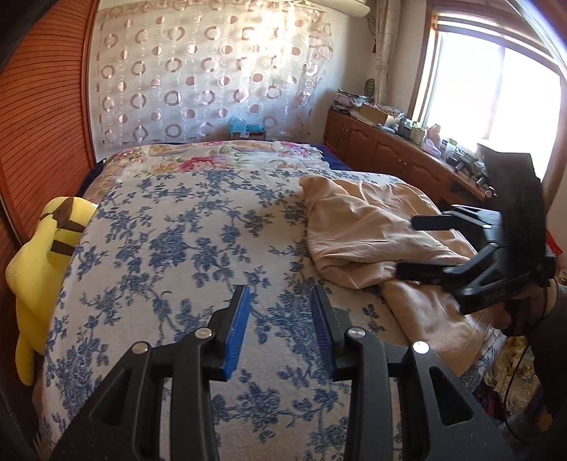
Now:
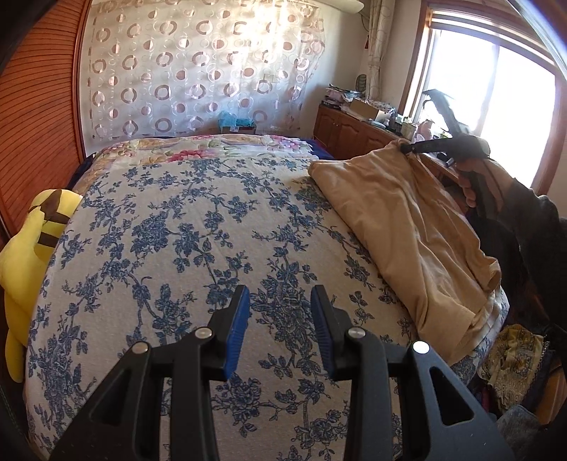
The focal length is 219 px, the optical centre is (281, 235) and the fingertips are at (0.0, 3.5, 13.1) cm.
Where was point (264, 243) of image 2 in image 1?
[280, 258]
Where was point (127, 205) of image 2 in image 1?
[142, 217]
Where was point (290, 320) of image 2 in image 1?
[306, 333]
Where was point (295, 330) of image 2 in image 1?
[312, 343]
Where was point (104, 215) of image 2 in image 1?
[120, 227]
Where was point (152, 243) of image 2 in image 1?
[171, 258]
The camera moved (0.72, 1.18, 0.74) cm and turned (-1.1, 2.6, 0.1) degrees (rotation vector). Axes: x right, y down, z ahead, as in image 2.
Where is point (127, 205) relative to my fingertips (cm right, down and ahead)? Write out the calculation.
Match in image 1: (142, 217)
Lens distortion: too large to triangulate
Depth by eye ≈ 24.0 cm
Right of the camera ≈ -21.0 cm
Down from the camera ≈ -4.1 cm
Offset = (right, down, depth) - fingertips = (-21.0, -4.1, 24.0) - (0.0, 3.5, 13.1) = (-21.0, -7.6, 10.9) cm
If I closed now, would that point be between the fingertips? no
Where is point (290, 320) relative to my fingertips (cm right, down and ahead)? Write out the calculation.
Match in image 1: (306, 333)
Lens distortion: small
Corrected for the turn = (306, 333) rotated by (1.1, -2.6, -0.1) degrees = (296, 328)
Parallax in y = 328 - 320 = 8 px, too small to triangulate
Depth by eye ≈ 17.4 cm
Right of the camera ≈ 0.7 cm
Down from the camera ≈ 7.1 cm
Offset = (right, down, depth) - fingertips = (0.7, 7.1, 17.4) - (0.0, 3.5, 13.1) = (0.7, 3.6, 4.3) cm
If I closed now, would that point be between the fingertips? no
